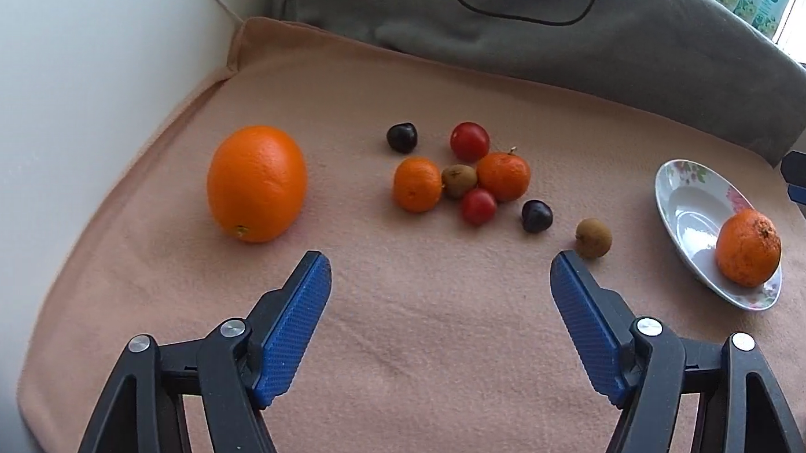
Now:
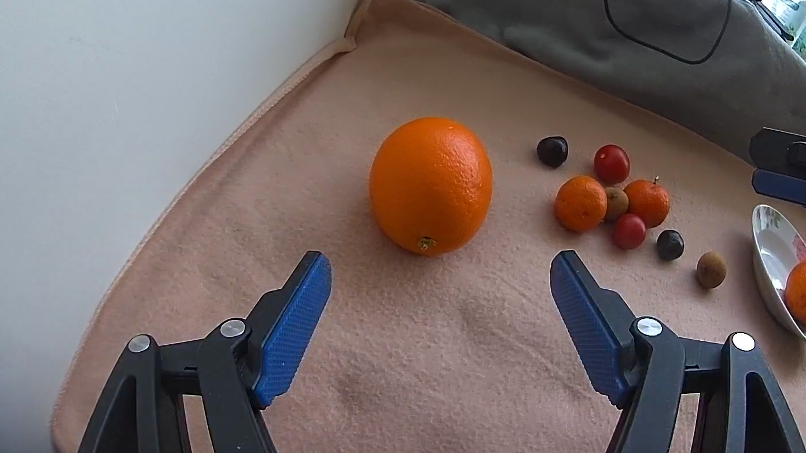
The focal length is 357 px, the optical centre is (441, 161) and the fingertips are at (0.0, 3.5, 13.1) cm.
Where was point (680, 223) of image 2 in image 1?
[553, 191]
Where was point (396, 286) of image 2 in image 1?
[230, 269]
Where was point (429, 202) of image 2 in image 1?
[234, 197]
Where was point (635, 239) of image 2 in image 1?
[483, 214]
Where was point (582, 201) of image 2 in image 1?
[408, 181]
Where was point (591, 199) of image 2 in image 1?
[416, 179]
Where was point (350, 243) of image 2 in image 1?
[199, 238]
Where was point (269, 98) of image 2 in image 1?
[157, 130]
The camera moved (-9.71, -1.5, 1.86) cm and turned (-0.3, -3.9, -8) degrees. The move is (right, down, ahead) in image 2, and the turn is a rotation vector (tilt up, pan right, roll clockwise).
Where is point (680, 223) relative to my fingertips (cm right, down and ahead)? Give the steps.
Match in image 1: (553, 191)
Lens distortion: too large to triangulate
Depth by eye ≈ 26.3 cm
Right of the camera ≈ 21.3 cm
Down from the camera ≈ 5.5 cm
From the fingertips = (right, down, depth) - fingertips = (21.3, 5.5, 26.3) - (0.0, 3.5, 13.1) = (21.3, 2.0, 13.2) cm
Would closing now pinch that exact spot? no
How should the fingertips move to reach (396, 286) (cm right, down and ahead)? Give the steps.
Match in image 1: (230, 269)
Lens distortion: too large to triangulate
Depth by eye ≈ 16.6 cm
Right of the camera ≈ -2.2 cm
Down from the camera ≈ 6.1 cm
From the fingertips = (right, down, depth) - fingertips = (-2.2, 6.1, 16.6) - (0.0, 3.5, 13.1) = (-2.2, 2.6, 3.5) cm
Would closing now pinch that exact spot? no
